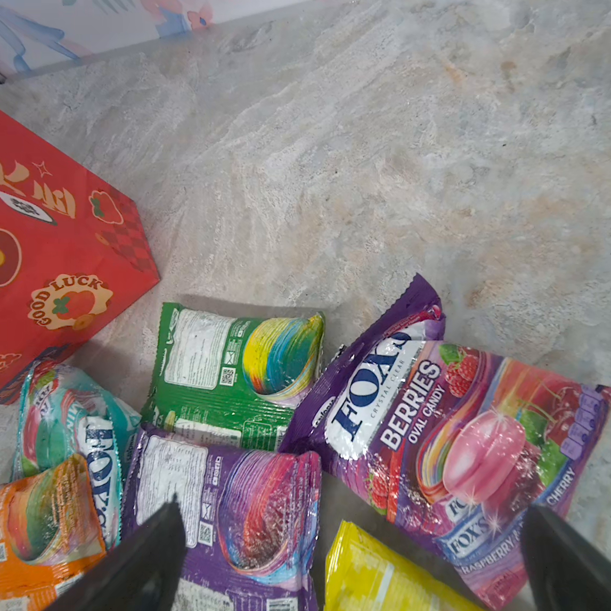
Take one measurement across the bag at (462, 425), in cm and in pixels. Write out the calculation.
Physical span: about 10.8 cm
Opposite edges: (393, 522), (511, 359)
Span in pixels = sqrt((511 - 393)^2 + (522 - 359)^2) = 201 px
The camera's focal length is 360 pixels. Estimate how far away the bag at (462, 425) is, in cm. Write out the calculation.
Depth = focal length * physical span / span in pixels = 360 * 10.8 / 201 = 19.3 cm
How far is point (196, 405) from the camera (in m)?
0.27
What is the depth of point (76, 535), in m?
0.26
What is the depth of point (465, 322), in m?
0.25
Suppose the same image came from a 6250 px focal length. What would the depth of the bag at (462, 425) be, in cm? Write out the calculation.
Depth = focal length * physical span / span in pixels = 6250 * 10.8 / 201 = 335.8 cm
